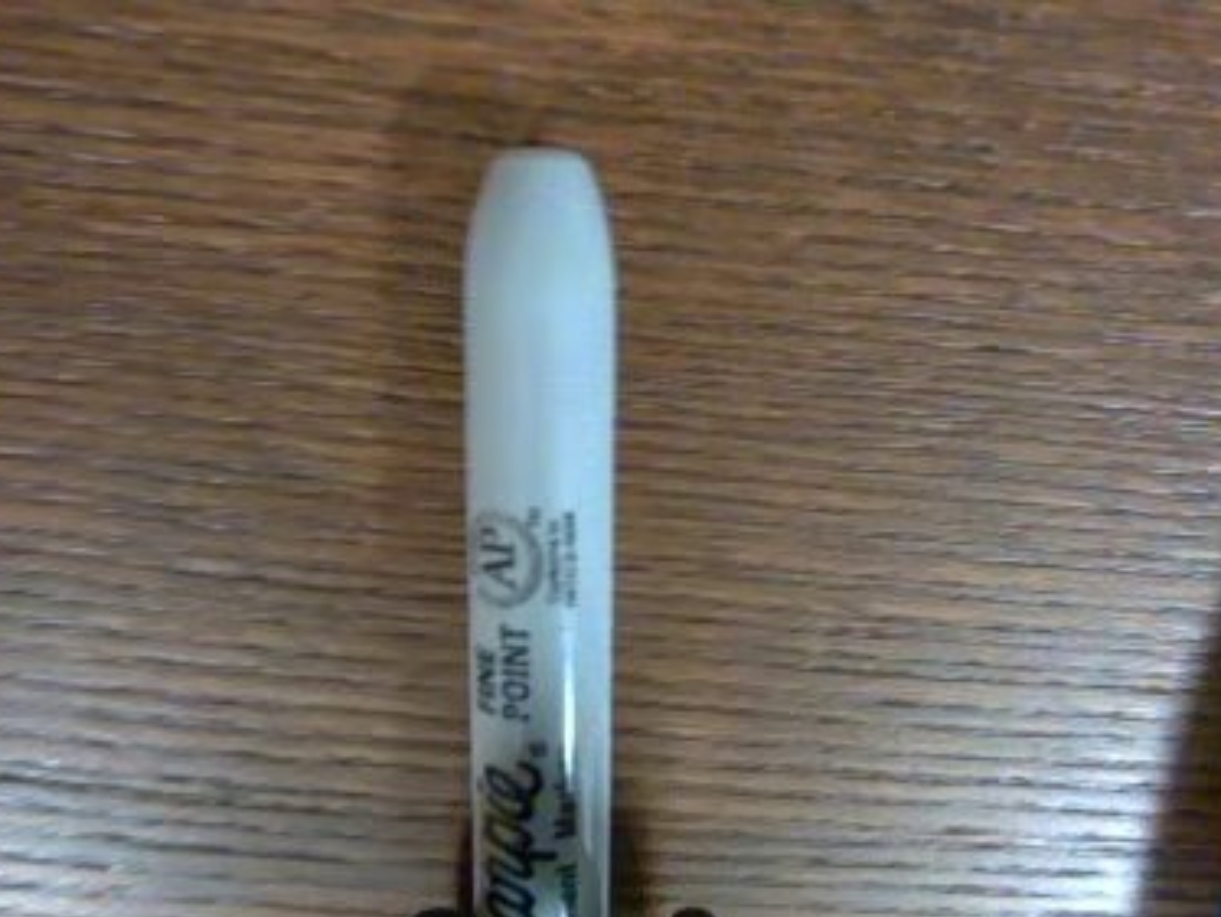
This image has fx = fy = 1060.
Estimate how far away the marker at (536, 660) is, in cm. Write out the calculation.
Physical span ~ 1.0 cm
Endpoints: (471, 660), (608, 660)
Span in pixels = 608 - 471 = 137 px
Distance from the camera = focal length * physical span / span in pixels = 1060 * 1.0 / 137 = 7.7 cm
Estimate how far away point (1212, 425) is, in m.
0.088
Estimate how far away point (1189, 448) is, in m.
0.089
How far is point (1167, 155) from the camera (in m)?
0.081
